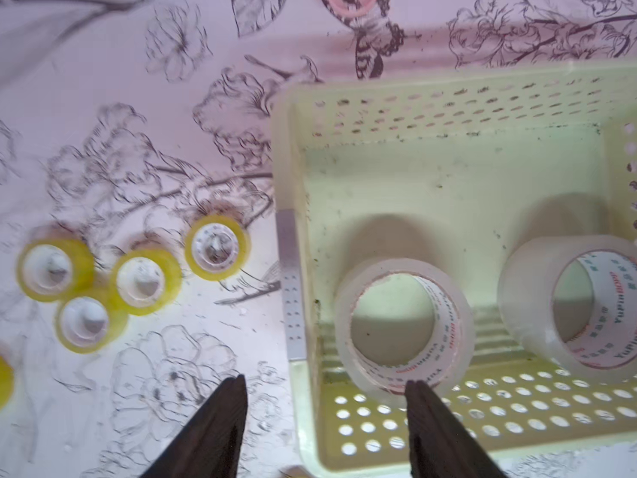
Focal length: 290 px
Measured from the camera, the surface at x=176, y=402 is 24 cm away.
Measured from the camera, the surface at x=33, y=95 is 24 cm away.
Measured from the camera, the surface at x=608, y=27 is 24 cm away.
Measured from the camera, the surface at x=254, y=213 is 24 cm away.
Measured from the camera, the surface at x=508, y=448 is 17 cm away.
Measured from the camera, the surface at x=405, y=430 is 19 cm away.
